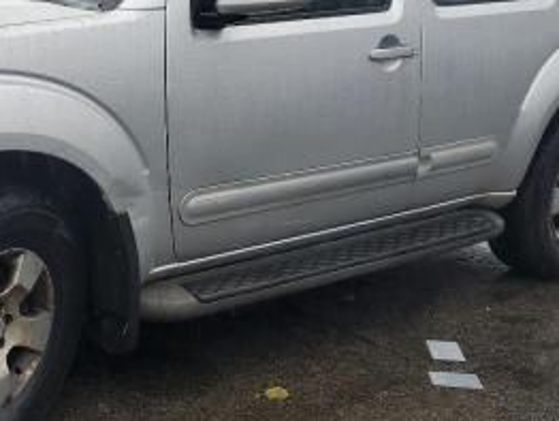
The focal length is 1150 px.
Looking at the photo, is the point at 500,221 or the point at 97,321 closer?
the point at 97,321

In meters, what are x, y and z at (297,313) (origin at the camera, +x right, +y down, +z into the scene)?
(0.07, 0.42, 4.87)

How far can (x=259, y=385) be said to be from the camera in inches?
161

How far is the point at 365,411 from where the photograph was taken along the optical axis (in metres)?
3.98

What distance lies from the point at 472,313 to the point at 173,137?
1994 millimetres

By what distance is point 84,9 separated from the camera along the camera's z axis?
11.2 feet

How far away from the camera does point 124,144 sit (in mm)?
3411

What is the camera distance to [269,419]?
3.84 meters

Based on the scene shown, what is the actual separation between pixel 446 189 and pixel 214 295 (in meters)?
1.35

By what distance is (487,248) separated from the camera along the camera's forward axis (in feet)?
19.8

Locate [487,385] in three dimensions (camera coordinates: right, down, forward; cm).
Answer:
(73, 62, 430)

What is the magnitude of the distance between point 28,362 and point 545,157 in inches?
104

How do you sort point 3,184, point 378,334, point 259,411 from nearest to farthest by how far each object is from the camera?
point 3,184
point 259,411
point 378,334

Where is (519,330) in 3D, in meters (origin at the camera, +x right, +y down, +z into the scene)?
(0.97, 0.48, 4.91)

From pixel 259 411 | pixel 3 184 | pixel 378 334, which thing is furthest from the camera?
pixel 378 334

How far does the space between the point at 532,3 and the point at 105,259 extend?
232 cm

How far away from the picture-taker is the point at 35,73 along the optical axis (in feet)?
10.4

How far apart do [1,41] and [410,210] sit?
1.99 metres

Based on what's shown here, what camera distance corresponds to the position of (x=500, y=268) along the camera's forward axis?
5.71 metres

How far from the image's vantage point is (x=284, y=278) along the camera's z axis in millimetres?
3942

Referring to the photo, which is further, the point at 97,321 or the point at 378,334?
the point at 378,334

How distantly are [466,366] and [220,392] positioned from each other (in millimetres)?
1004
